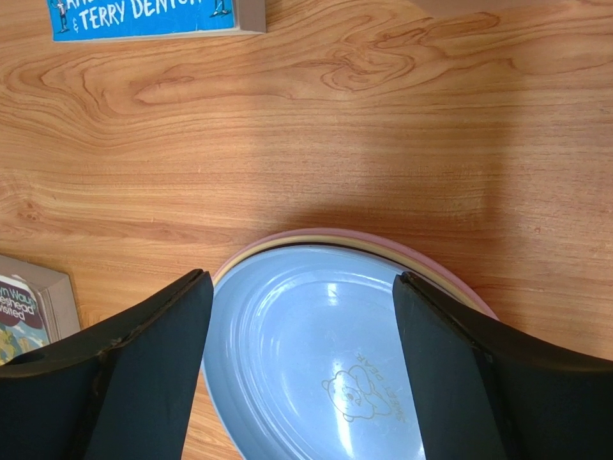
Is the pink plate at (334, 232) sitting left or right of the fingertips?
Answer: right
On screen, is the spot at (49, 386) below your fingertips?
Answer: yes
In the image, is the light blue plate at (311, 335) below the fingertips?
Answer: yes
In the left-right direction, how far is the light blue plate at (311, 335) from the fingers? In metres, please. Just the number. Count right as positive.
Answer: +0.006
